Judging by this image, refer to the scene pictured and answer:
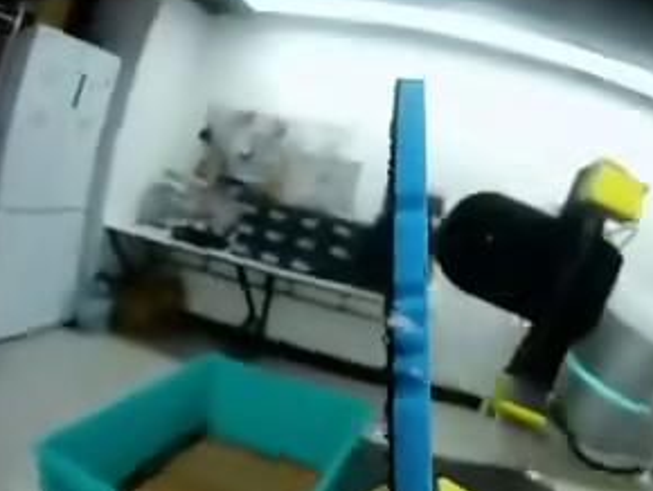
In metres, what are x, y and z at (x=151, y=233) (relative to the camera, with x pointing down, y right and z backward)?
(-0.112, -1.257, -3.257)

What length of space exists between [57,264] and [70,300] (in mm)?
319

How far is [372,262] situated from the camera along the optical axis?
2.798 metres

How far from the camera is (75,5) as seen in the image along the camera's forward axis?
9.959 feet

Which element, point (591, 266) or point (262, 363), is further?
point (262, 363)

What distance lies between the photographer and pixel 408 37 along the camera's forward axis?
3094 mm

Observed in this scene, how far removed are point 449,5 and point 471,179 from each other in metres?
1.145

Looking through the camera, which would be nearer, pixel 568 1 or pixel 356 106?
pixel 568 1

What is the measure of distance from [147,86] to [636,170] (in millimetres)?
3449

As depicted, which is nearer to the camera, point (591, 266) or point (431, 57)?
point (591, 266)

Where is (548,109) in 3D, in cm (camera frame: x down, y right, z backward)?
(-94.4, 141.8, -282.0)

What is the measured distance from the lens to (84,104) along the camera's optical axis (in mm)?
2779

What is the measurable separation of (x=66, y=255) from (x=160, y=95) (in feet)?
4.392

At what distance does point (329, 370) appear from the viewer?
3327mm

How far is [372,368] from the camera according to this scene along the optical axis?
3238 mm

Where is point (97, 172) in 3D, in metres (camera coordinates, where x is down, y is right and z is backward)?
(-0.547, -1.640, -3.090)

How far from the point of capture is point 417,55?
121.04 inches

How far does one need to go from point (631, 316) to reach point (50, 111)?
3.081 m

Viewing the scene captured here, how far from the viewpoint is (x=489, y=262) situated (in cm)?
27.3

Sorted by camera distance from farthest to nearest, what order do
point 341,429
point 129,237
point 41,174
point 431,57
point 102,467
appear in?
point 129,237, point 431,57, point 41,174, point 341,429, point 102,467

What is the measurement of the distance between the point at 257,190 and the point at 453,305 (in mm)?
1548

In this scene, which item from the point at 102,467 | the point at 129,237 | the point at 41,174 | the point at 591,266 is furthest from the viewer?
the point at 129,237

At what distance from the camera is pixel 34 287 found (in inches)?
106.11
